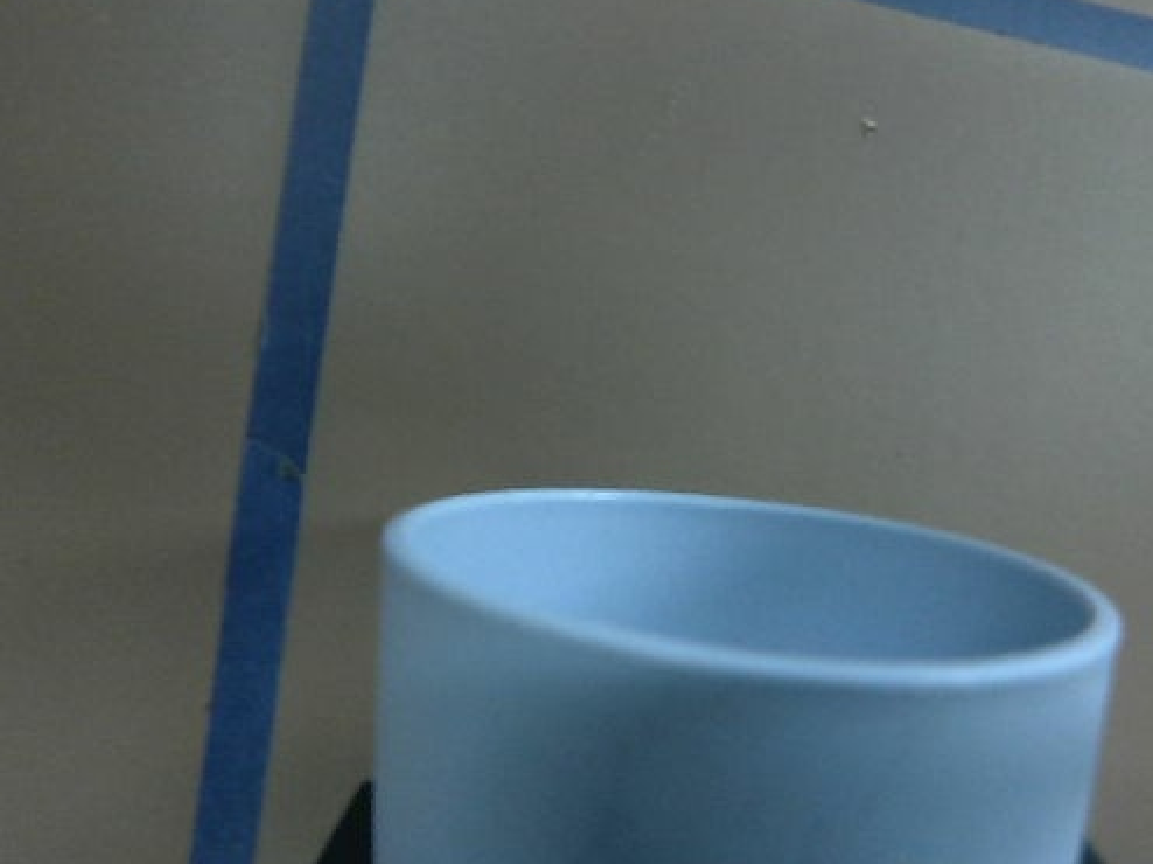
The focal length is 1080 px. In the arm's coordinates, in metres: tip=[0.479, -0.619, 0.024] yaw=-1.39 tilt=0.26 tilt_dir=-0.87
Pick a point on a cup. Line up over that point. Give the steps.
Cup: at (699, 734)
Going straight down, the gripper lands at: (639, 763)
Offset right in the picture ≈ -0.018 m, after correcting for the viewing angle (in raw pixels, the point is right of the landing spot)
Offset up in the picture ≈ 0.029 m
Picture right, in the arm's axes = (cos(yaw), sin(yaw)) = (cos(-1.39), sin(-1.39)) = (0.180, -0.984)
Picture up, in the arm's axes = (-sin(yaw), cos(yaw)) = (0.984, 0.180)
Move = offset right × picture right + offset up × picture up = -0.018 × (0.180, -0.984) + 0.029 × (0.984, 0.180) = (0.025, 0.023) m
Target = tip + move = (0.479, -0.619) + (0.025, 0.023) = (0.504, -0.596) m
Length of the move = √(0.025² + 0.023²) = 0.034 m
Lined up already (within 0.02 m)? 0.034 ≥ 0.02, so no
